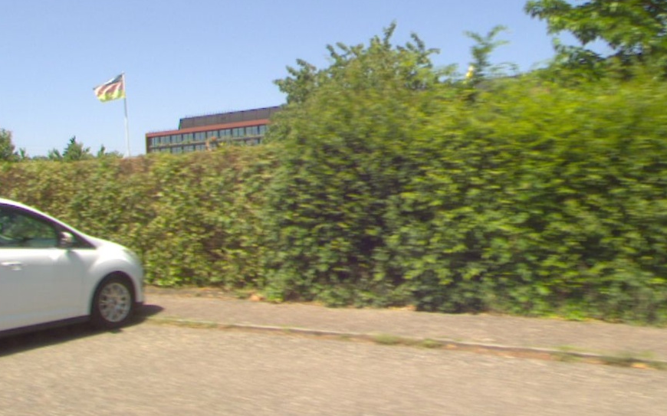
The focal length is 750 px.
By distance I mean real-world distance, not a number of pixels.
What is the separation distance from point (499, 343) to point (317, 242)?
3480mm

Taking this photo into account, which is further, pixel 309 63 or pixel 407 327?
pixel 309 63

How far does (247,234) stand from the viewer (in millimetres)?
10530

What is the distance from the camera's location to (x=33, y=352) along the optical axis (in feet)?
25.2

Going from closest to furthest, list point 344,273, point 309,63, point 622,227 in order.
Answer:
point 622,227
point 344,273
point 309,63

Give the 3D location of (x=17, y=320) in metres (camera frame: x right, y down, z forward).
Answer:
(-3.25, 1.12, 7.84)

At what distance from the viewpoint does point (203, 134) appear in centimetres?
1550

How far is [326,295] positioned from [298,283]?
0.51 m

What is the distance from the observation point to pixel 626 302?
7.62 metres

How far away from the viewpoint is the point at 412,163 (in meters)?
9.01

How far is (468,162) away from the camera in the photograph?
8.63 m

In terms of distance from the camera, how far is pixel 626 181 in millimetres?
7578

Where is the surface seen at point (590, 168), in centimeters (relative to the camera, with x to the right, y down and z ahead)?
(271, -39, 785)

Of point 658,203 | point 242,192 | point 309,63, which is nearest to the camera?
point 658,203

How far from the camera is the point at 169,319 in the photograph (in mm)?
9002

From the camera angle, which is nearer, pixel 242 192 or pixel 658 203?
pixel 658 203

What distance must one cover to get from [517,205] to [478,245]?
69 cm

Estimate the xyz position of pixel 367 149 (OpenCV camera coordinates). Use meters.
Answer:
(0.43, -0.70, 9.40)

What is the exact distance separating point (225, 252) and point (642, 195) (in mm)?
5960

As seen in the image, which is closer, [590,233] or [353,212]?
[590,233]

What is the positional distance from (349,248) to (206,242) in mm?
4075

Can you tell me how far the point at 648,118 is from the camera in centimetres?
743

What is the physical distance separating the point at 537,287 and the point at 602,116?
6.24ft
